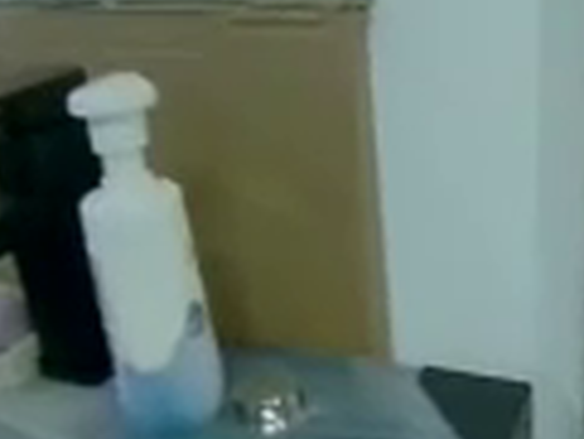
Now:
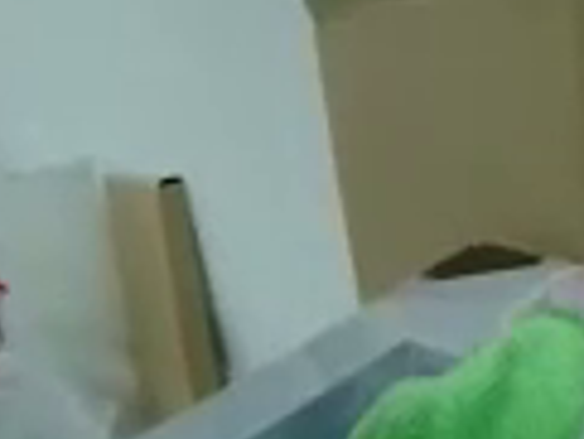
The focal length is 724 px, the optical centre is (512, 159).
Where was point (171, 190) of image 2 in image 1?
out of view
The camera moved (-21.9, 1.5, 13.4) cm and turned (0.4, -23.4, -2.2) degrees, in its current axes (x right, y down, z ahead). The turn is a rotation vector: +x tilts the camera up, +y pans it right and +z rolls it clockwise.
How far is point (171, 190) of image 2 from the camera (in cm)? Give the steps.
Same point in image 1: out of view, so can't triangulate
Depth ≈ 87.7 cm
